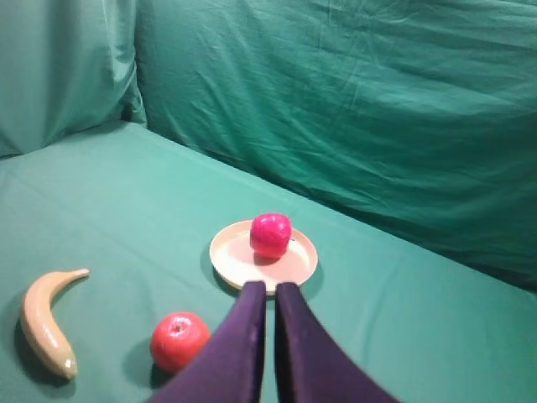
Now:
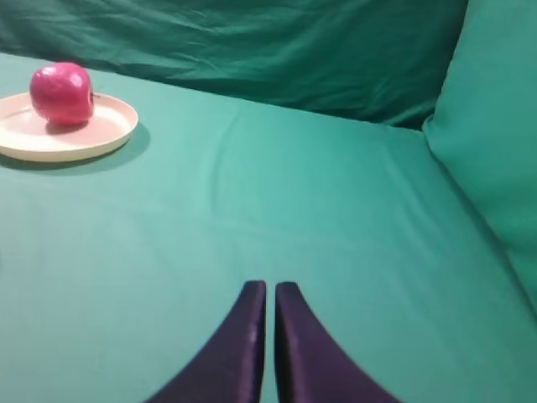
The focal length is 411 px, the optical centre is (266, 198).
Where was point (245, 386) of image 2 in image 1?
on the gripper
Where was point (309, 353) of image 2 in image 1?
on the gripper
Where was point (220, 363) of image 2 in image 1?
on the gripper
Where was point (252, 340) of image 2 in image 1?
on the gripper
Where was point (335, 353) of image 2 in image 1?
on the gripper
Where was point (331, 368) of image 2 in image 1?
on the gripper
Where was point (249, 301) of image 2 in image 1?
on the gripper
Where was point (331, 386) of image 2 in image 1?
on the gripper
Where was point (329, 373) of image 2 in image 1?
on the gripper
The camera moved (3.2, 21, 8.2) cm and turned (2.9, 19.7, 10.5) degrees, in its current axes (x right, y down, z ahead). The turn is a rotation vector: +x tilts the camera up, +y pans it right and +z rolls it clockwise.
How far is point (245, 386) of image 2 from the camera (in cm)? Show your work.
In image 1: it moves with the camera, so can't triangulate
Estimated depth ~ 7.0 cm
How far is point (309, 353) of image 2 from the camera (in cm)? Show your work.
In image 1: it moves with the camera, so can't triangulate
Estimated depth ~ 8.1 cm
